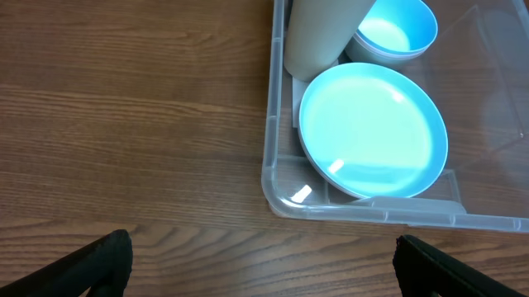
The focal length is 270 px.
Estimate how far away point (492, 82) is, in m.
0.324
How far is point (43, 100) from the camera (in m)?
0.338
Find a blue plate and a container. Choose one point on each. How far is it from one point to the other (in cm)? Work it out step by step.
Blue plate: at (374, 136), depth ≈ 34.3 cm
Container: at (469, 71), depth ≈ 35.8 cm
Difference in the image plane ≈ 16.2 cm
Depth difference = 35.8 - 34.3 = 1.5 cm
Distance = √(difference in the image plane² + depth difference²) = √(16.2² + 1.5²) = 16.3 cm
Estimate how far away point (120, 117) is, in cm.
33.9
